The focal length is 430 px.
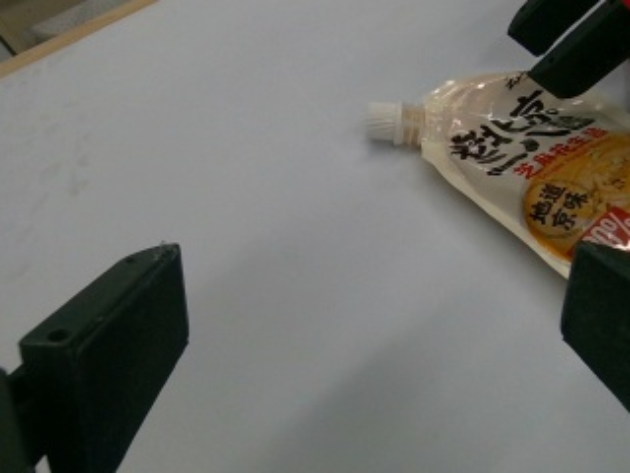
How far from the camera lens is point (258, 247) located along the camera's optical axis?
0.190 metres

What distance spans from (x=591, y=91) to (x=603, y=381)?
0.562 feet

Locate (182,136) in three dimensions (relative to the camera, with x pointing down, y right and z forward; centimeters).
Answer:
(-5.8, -7.7, 24.9)

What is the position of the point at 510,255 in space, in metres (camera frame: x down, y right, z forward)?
(0.007, 0.075, 0.161)

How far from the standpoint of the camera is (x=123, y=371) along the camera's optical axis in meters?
0.071

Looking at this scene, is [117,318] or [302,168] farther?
[302,168]

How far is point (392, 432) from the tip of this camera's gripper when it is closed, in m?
0.061

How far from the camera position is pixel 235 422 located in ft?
0.483

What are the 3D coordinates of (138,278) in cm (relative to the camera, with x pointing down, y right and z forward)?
(0.8, -3.2, 7.8)

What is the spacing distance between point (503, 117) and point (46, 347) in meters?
0.202

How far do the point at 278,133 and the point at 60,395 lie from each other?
190mm

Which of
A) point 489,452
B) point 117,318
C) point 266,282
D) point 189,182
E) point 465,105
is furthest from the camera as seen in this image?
point 189,182

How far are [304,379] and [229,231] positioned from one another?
0.080 m

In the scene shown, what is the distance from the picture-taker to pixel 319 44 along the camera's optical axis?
27.7 centimetres

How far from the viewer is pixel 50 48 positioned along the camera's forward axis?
0.406 meters

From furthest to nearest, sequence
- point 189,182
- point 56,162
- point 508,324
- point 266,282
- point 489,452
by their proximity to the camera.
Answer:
1. point 56,162
2. point 189,182
3. point 266,282
4. point 508,324
5. point 489,452

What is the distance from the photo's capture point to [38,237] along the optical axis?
22.3cm

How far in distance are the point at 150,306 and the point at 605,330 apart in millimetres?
84

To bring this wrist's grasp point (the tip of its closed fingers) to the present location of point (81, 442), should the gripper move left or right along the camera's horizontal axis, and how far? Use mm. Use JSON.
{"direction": "left", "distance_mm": 48}

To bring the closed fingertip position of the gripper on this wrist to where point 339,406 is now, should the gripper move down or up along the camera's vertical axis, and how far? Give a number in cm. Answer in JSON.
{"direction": "down", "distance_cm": 5.1}

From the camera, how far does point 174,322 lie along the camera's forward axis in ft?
0.287

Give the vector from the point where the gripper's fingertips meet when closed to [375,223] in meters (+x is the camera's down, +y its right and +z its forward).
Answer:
(-0.012, 0.012, 0.072)

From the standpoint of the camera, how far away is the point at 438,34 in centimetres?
25.7

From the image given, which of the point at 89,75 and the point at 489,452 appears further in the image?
the point at 89,75

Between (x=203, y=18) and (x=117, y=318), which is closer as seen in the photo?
(x=117, y=318)

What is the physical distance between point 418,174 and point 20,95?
0.302 m

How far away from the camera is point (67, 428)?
0.062 meters
